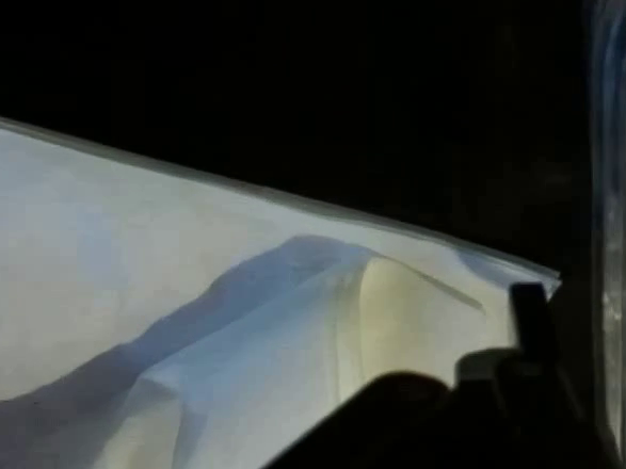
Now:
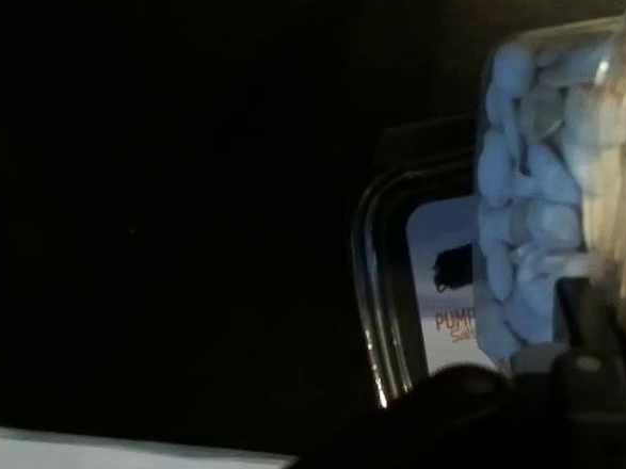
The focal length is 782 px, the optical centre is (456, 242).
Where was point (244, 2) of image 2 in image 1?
out of view
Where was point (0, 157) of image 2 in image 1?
out of view
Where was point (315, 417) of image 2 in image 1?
[469, 188]
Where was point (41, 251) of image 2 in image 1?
out of view
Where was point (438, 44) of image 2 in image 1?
out of view
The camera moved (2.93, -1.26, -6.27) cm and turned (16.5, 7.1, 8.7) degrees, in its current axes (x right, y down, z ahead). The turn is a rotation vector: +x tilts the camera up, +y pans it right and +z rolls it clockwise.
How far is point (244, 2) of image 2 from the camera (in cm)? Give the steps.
In image 1: out of view, so can't triangulate
Estimated depth ~ 25.4 cm
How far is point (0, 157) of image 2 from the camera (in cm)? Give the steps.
In image 1: out of view, so can't triangulate
Estimated depth ~ 25.1 cm
